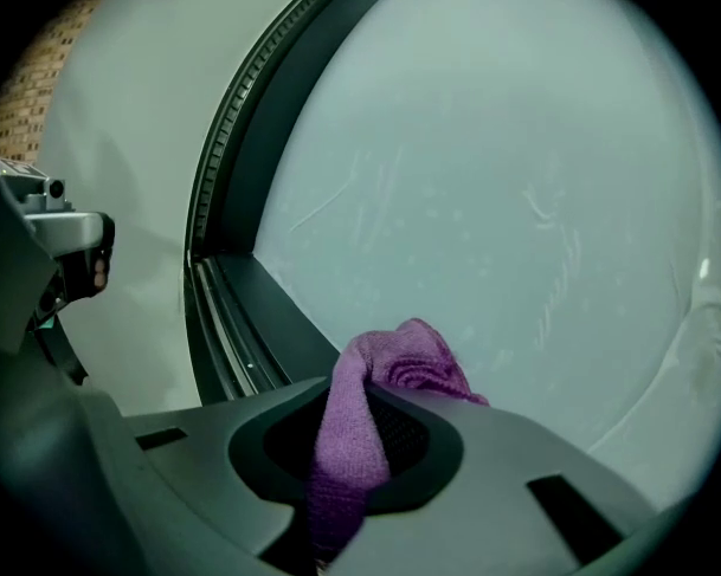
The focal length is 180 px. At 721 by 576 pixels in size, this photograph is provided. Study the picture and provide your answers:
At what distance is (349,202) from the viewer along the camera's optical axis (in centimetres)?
13.0

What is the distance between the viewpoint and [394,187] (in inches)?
4.30

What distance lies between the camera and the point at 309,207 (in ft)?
0.516

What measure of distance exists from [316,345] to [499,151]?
18.3cm

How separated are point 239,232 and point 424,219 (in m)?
0.233

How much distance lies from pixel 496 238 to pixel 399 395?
0.095 m

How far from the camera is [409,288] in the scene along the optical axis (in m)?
0.107

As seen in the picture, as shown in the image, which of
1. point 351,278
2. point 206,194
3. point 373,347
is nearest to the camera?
point 373,347

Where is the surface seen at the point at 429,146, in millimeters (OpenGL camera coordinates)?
(44, 91, -93)

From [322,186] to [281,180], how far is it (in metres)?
0.084

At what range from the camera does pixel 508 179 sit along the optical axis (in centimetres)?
7.1

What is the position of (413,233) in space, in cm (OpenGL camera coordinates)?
(3.2, 3.3, -10.4)

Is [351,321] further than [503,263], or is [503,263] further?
[351,321]

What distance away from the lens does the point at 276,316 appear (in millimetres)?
155

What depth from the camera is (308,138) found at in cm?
15.9

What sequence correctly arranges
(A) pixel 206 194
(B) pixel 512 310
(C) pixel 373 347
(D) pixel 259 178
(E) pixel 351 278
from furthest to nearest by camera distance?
(D) pixel 259 178
(A) pixel 206 194
(E) pixel 351 278
(C) pixel 373 347
(B) pixel 512 310

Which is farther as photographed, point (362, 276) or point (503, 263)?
point (362, 276)

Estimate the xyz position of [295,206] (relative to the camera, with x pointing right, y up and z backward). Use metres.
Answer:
(-0.067, 0.085, -0.171)

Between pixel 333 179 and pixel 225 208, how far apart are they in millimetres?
153

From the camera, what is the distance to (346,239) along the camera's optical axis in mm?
134

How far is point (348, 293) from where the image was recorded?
134 mm

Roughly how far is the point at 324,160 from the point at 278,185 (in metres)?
0.082

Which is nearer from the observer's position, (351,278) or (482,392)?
(482,392)
